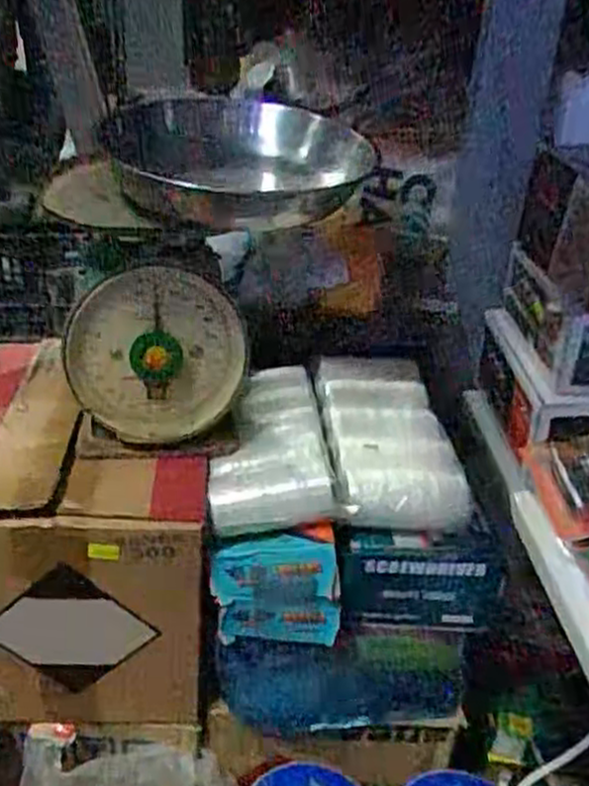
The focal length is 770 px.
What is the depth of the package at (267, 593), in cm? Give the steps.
Edge pixels: (209, 585), (340, 585)
Physical size ~ 9.9 cm
Size in pixels = 340 - 209 = 131 px
Depth = focal length * physical size / size in pixels = 770 * 9.9 / 131 = 58.2 cm
